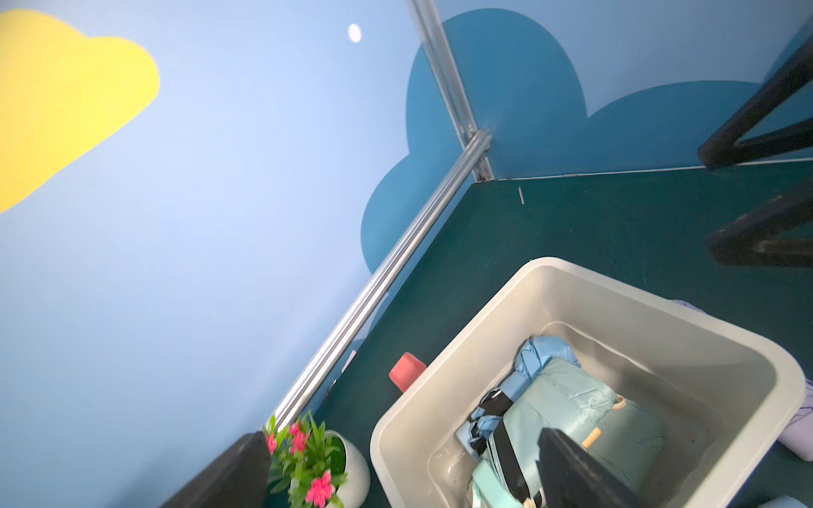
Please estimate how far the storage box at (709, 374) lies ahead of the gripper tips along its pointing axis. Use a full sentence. The gripper's remaining advance to be level with the storage box at (709, 374) is 0.120 m.
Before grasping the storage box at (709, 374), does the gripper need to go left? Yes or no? no
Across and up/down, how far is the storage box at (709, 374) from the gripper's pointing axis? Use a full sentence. To line the gripper up with the storage box at (709, 374) in its own frame, it should move 0.270 m to the right and 0.100 m down.
